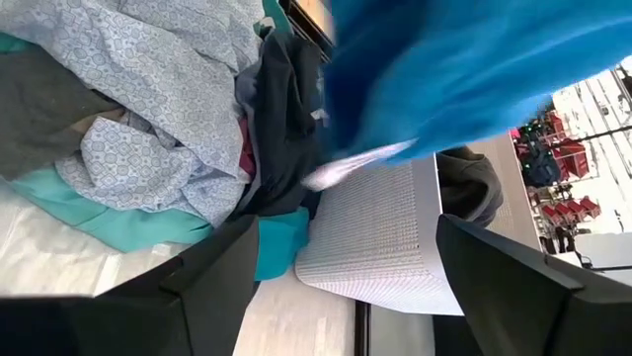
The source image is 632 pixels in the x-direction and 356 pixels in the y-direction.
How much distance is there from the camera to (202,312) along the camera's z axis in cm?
6.6

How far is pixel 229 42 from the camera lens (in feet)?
1.011

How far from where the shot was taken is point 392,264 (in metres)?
0.299

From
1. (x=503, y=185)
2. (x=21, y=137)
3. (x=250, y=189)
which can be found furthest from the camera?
(x=503, y=185)

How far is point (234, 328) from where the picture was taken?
84 millimetres

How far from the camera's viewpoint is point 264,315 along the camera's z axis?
14.53 inches

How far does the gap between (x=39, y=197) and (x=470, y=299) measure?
0.893 ft

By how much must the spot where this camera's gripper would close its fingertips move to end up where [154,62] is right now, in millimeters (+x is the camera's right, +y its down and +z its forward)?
(-129, -101, 119)

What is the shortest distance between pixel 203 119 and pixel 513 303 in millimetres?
240

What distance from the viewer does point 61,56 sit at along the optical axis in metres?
0.204

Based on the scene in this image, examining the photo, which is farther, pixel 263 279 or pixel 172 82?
pixel 263 279

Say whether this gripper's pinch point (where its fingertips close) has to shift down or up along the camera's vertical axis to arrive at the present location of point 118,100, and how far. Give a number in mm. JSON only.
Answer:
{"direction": "up", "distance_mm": 71}

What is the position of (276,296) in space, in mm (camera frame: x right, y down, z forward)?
(-52, 147, 394)

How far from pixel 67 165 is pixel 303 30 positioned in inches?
19.38

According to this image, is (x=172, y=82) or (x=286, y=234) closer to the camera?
(x=172, y=82)

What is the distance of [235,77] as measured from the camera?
315 mm

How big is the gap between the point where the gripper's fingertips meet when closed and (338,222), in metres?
0.275

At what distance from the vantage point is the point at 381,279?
320 millimetres

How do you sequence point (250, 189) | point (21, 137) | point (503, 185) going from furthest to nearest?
point (503, 185) → point (250, 189) → point (21, 137)

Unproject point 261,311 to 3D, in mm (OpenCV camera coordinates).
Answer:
(-67, 155, 368)

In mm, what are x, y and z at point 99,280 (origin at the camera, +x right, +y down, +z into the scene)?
(-173, 81, 247)

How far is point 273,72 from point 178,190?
15.9cm

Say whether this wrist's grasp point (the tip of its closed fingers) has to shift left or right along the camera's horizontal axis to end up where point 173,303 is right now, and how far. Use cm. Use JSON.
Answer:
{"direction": "left", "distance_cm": 3.6}

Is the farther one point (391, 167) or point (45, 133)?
point (391, 167)

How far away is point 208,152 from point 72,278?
13.7 centimetres

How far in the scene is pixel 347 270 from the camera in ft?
1.145

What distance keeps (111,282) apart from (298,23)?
525 millimetres
